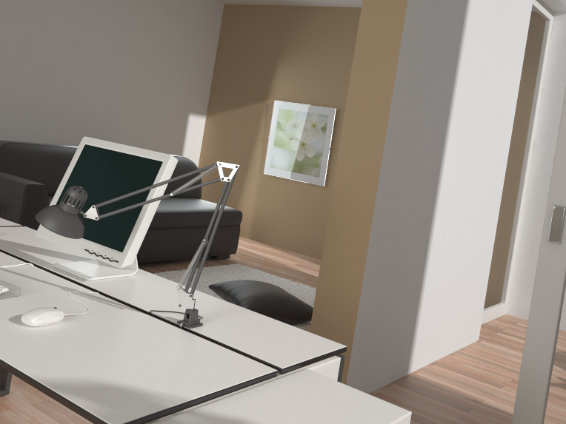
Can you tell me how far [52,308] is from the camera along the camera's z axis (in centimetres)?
172

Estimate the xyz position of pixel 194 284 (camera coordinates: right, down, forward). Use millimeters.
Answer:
(-241, 195, 1838)

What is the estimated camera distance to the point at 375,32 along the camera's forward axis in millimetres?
3103

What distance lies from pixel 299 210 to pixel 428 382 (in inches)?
134

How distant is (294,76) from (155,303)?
17.3ft

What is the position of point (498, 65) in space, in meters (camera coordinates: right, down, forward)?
(1.40, -0.95, 4.08)

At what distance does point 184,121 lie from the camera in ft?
24.6

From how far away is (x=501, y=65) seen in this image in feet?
13.5

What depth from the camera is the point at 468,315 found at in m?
4.45

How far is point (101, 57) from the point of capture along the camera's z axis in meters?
6.43

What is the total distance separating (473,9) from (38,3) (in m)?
4.01

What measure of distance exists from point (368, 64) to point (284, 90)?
3.98 metres

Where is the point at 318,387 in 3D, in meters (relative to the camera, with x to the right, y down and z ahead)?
(0.09, 0.41, 1.60)

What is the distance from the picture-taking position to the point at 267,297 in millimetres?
4203

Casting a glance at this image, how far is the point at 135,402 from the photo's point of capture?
1338 mm

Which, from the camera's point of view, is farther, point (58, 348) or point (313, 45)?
point (313, 45)

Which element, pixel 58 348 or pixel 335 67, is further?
pixel 335 67

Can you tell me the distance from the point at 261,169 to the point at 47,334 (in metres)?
5.68

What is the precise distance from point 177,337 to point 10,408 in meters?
1.37

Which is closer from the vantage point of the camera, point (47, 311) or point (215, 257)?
point (47, 311)

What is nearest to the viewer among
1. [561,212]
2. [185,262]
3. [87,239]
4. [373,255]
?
[87,239]

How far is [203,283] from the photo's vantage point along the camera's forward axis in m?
5.00

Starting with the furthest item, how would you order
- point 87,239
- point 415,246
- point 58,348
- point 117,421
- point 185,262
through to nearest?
point 185,262 → point 415,246 → point 87,239 → point 58,348 → point 117,421
